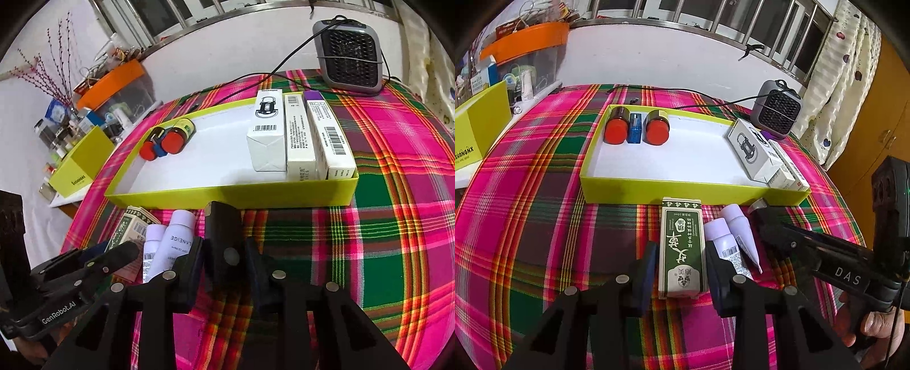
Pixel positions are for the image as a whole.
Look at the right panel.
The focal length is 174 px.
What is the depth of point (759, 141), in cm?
21.1
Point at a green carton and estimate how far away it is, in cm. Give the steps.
Pixel: (682, 250)
Edge pixels: (659, 248), (704, 246)
Size in the image = sqrt((704 - 659)^2 + (248 - 246)^2) = 45 px
Real size ≈ 3.0 cm
Distance from the camera = focal length * real size / size in the image = 174 * 3.0 / 45 = 11.6 cm
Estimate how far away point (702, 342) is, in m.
0.097
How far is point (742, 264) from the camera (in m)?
0.134
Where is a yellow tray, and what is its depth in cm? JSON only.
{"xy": [688, 193], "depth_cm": 15.8}
